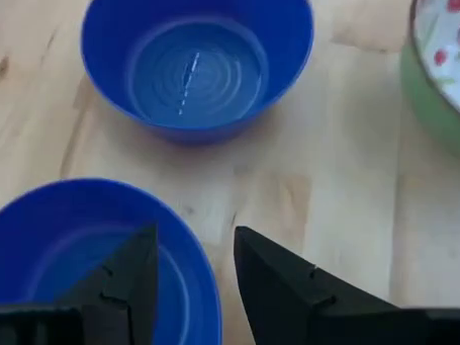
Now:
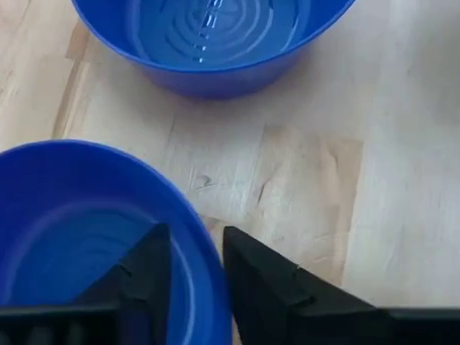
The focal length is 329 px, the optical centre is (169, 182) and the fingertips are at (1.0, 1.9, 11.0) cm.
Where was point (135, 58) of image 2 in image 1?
[135, 116]
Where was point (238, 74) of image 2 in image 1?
[213, 130]
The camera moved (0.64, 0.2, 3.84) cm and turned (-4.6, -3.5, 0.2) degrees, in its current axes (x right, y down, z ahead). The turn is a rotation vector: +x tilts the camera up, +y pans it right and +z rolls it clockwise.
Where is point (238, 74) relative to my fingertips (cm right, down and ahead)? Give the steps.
In image 1: (213, 130)
Lens distortion: small
With the camera's turn undone = (213, 130) rotated by (4.6, 3.5, -0.2) degrees = (234, 102)
Shift in y = 102 - 74 = 28 px
Pixels from centre = 102 - 182 = -80 px
Depth = (focal length · move down - pixels from centre · move ahead) / shift = (329 · 0.2 - (-80) · 3.84) / 28 = (65.8 - (-307.2)) / 28 = 373 / 28 = 13.3 cm
Right of the camera = (x - centre x) · depth / focal length = (238 - 169) · 13.3 / 329 = 2.8 cm
Down from the camera = (y - centre y) · depth / focal length = (74 - 182) · 13.3 / 329 = -4.4 cm
From the fingertips = (right, down, depth) - fingertips = (2.8, -4.4, 13.3) - (1.0, 1.9, 11.0) = (1.8, -6.3, 2.3) cm
Between the fingers? no
